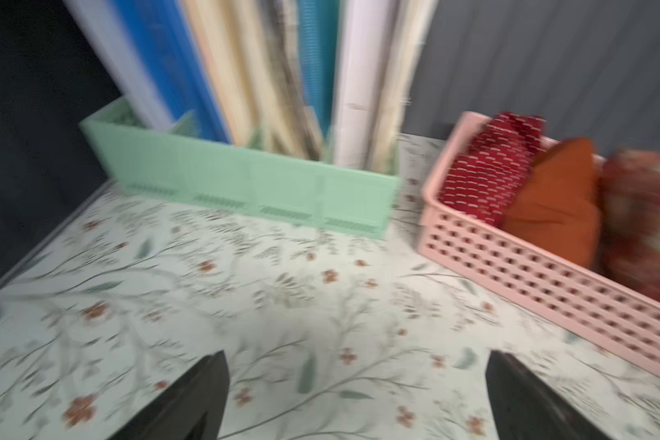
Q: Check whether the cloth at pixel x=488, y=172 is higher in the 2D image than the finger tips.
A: yes
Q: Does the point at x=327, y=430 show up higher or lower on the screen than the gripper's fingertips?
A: lower
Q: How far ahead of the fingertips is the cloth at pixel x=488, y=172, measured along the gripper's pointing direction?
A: about 10.1 in
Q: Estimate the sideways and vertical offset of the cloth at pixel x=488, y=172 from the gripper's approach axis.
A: right 6.6 in; down 0.9 in
